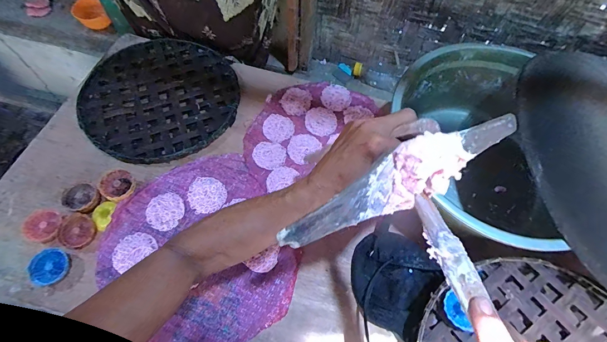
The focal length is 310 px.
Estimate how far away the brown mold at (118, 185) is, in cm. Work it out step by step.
Endpoints: (97, 185), (135, 185)
Real span ≈ 7.3 cm
Span in the image = 135 - 97 = 38 px
Depth = focal length · real span / span in the image = 310 · 7.3 / 38 = 59.6 cm
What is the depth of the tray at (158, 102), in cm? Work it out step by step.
Endpoints: (76, 101), (239, 101)
Real span ≈ 39.5 cm
Span in the image = 239 - 76 = 163 px
Depth = focal length · real span / span in the image = 310 · 39.5 / 163 = 75.1 cm
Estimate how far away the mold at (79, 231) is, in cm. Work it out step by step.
Endpoints: (57, 231), (97, 231)
Real span ≈ 7.3 cm
Span in the image = 97 - 57 = 40 px
Depth = focal length · real span / span in the image = 310 · 7.3 / 40 = 56.6 cm
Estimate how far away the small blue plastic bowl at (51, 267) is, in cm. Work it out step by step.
Endpoints: (27, 267), (69, 267)
Real span ≈ 7.4 cm
Span in the image = 69 - 27 = 42 px
Depth = focal length · real span / span in the image = 310 · 7.4 / 42 = 54.6 cm
